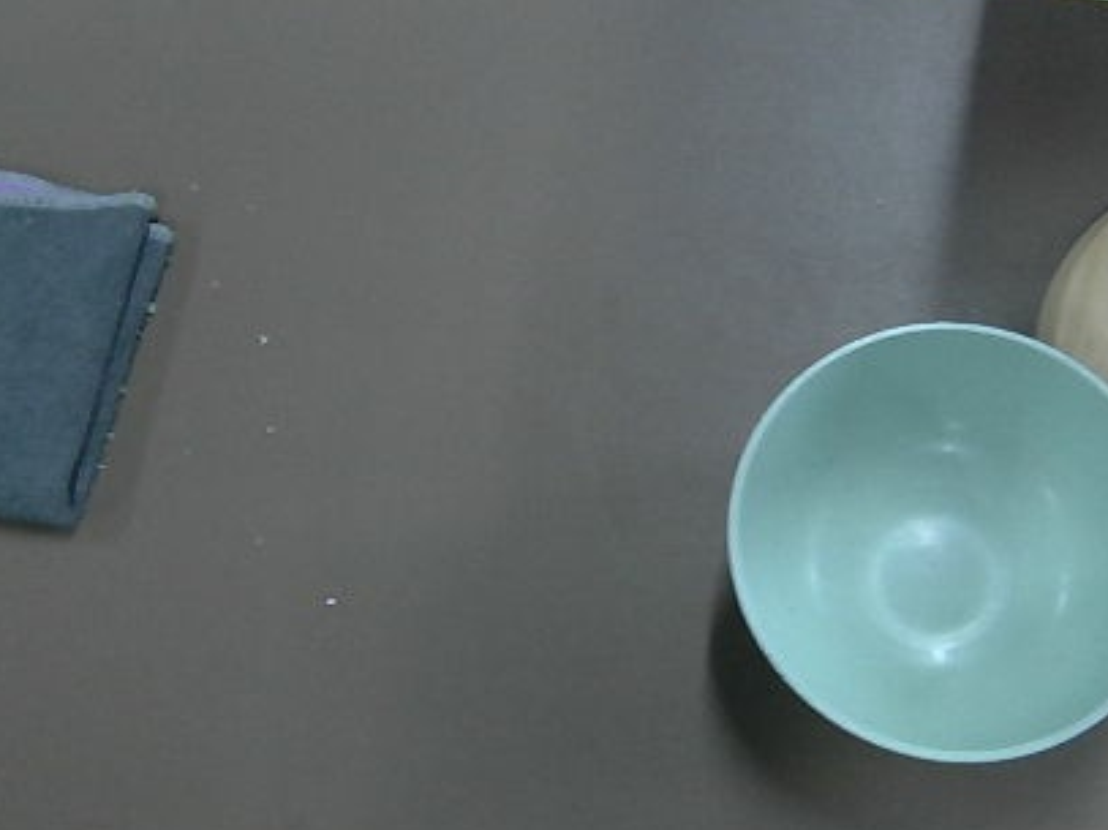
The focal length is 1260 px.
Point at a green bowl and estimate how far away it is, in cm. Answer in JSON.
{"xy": [956, 518], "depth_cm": 42.4}
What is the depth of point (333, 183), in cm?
47.7
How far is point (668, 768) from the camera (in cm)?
41.5
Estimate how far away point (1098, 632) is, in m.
0.39
